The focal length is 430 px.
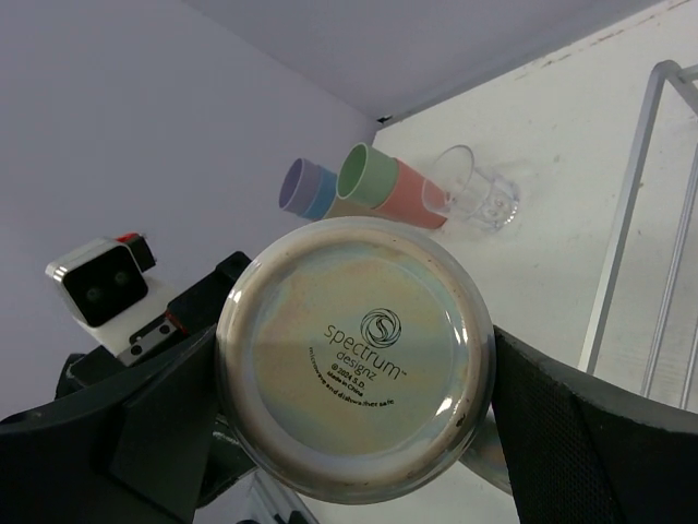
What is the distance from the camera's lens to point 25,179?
0.65m

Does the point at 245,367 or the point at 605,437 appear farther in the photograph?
the point at 245,367

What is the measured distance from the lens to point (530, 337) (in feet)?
1.42

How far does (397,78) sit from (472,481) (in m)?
0.66

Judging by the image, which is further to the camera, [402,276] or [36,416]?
[402,276]

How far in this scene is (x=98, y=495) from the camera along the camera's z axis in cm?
6.8

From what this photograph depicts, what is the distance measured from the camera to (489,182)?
0.48 m

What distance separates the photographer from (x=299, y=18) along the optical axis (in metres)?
0.70

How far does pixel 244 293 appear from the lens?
0.12 m

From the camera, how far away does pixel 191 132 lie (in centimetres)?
76.4

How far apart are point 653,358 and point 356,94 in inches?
28.67

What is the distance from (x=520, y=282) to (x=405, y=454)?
38.6 cm

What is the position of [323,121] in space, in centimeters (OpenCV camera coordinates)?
(-7.2, -30.6, 89.3)

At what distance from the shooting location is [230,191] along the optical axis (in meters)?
0.80

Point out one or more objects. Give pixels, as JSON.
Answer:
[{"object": "clear glass", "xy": [474, 197]}]

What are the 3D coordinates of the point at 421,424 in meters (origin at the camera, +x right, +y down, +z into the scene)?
(0.018, 0.044, 0.122)

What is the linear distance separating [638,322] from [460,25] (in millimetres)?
472

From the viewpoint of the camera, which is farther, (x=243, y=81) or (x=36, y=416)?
(x=243, y=81)
